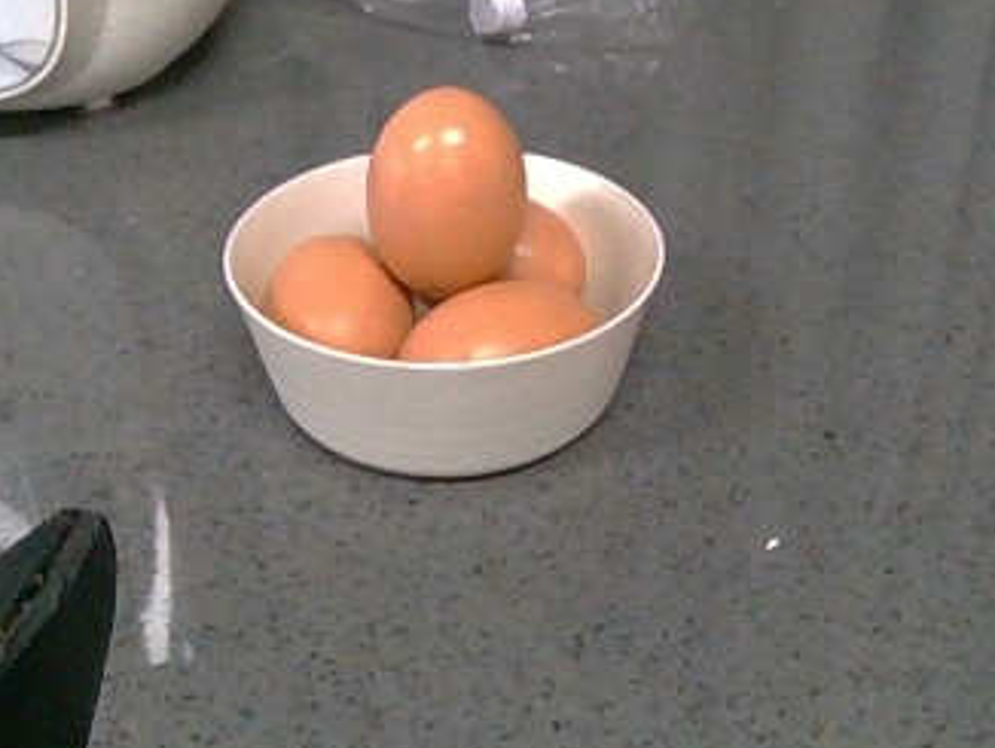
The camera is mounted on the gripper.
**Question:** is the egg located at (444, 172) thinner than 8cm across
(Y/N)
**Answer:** Y

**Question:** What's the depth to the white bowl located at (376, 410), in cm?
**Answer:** roughly 29.7cm

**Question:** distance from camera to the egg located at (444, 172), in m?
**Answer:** roughly 0.310m

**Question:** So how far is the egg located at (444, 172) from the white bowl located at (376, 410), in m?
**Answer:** roughly 0.063m

